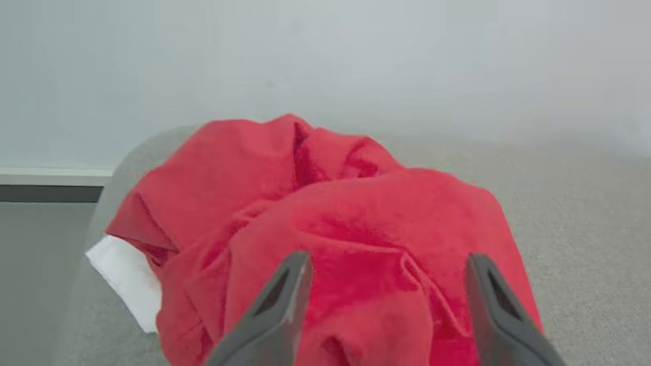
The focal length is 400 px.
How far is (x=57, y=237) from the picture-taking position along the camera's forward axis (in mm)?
699

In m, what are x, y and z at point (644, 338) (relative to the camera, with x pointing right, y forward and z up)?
(0.228, 0.233, -0.109)

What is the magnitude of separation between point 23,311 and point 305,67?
525mm

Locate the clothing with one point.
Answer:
[363,201]

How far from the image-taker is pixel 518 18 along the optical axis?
530 millimetres

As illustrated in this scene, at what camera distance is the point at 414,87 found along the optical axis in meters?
0.598

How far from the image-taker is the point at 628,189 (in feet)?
1.202

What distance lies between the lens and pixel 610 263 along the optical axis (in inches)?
11.38

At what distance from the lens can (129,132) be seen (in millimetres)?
630

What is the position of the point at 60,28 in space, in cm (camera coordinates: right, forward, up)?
(-30.7, 53.4, 17.8)

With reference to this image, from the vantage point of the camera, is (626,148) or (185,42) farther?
(626,148)

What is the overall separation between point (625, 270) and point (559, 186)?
0.343ft

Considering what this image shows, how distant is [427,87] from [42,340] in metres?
0.649

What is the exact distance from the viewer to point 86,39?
544mm

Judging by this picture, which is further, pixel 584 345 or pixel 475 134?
pixel 475 134

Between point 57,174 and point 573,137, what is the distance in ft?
2.801

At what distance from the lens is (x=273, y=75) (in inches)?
22.89

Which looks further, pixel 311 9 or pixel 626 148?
pixel 626 148
